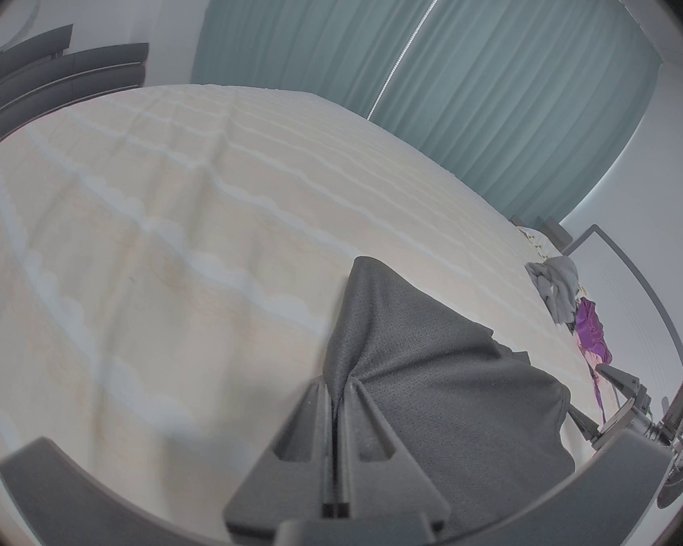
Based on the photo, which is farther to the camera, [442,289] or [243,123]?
[243,123]

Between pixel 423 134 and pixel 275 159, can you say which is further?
pixel 423 134

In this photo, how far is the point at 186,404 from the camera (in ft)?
0.213

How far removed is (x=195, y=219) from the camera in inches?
4.84

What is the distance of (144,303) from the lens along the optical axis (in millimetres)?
79

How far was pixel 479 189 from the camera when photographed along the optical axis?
4.230ft

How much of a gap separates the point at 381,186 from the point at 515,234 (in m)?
0.894

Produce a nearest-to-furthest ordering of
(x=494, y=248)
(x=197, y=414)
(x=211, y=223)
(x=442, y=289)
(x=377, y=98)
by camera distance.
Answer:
(x=197, y=414) < (x=211, y=223) < (x=442, y=289) < (x=494, y=248) < (x=377, y=98)

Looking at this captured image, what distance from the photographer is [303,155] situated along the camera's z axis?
10.27 inches

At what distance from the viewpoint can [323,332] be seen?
11.8cm

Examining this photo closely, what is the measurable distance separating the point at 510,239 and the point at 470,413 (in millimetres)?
784

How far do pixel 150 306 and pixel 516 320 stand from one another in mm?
394

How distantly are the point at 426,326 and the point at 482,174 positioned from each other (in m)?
1.585

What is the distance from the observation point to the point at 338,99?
1136 millimetres

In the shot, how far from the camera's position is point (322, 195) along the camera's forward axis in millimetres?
213

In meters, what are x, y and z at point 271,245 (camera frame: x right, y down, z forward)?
(-0.048, -0.019, 0.140)

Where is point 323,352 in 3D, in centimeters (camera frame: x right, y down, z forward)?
(-1.0, 4.3, 11.0)

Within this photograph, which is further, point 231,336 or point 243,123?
point 243,123

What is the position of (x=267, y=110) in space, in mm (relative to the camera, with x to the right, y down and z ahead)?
(-153, -341, 356)

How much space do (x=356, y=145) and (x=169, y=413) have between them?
503 millimetres

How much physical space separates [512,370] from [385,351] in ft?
0.522

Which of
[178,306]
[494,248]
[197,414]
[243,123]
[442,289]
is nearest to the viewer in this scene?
[197,414]

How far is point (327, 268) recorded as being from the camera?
0.151m
